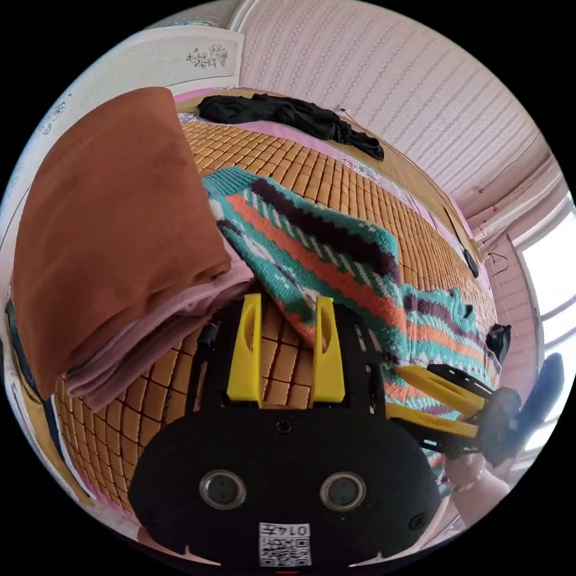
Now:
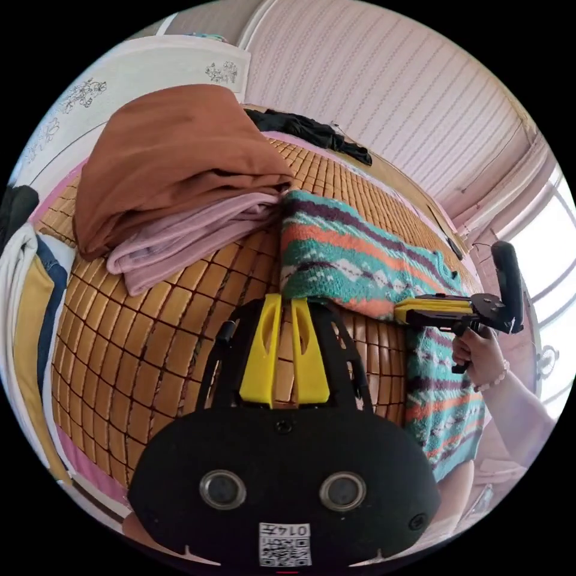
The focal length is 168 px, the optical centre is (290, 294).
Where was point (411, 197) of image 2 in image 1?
[428, 200]
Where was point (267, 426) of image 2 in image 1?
on the gripper
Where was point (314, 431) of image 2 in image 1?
on the gripper
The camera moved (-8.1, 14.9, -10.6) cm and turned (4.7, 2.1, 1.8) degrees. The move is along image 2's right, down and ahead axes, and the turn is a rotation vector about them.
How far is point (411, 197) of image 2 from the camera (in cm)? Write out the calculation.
Match in image 1: (428, 200)
Lens distortion: too large to triangulate
Depth: about 77.1 cm
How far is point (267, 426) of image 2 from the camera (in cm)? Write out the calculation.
Match in image 1: it moves with the camera, so can't triangulate
Depth: about 4.5 cm
